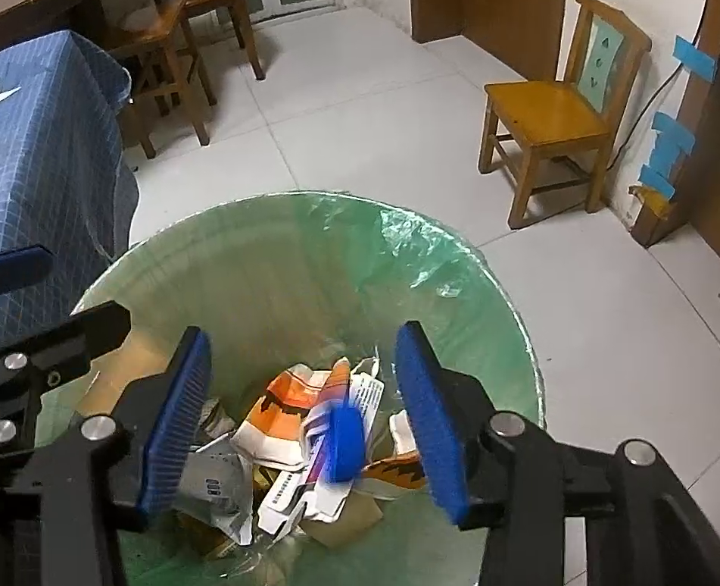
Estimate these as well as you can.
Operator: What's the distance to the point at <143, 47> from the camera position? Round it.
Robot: 1.11 metres
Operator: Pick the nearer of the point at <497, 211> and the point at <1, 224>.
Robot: the point at <1, 224>
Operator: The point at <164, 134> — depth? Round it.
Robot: 1.46 metres
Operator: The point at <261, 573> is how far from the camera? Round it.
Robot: 0.22 metres
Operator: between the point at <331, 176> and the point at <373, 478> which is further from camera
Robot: the point at <331, 176>
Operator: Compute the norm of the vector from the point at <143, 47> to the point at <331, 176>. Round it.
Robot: 0.68 metres
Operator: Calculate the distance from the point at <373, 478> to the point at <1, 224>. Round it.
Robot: 0.29 metres
